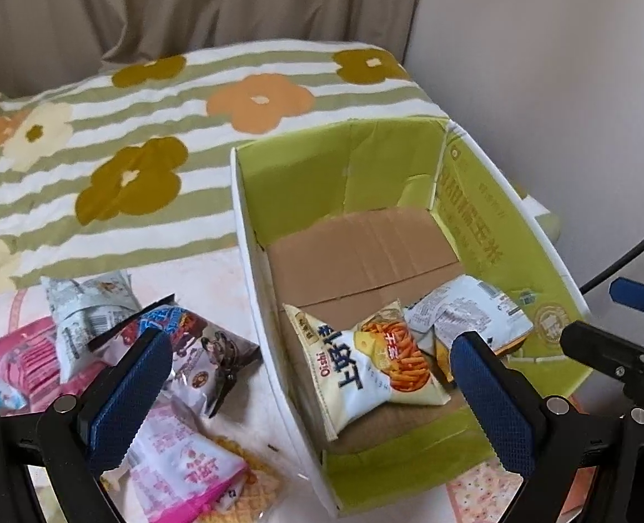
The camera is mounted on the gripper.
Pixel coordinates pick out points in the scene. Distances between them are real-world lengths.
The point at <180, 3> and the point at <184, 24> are 10.4 cm apart.
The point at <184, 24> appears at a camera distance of 97.7 cm.
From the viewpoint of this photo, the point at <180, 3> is 87.7 cm away.
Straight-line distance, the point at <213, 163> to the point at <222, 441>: 60.5 cm.
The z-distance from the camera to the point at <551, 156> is 70.4 cm.
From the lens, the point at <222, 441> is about 26.4 cm away.
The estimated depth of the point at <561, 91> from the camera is 60.6 cm.
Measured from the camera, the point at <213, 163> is 71.2 cm away.
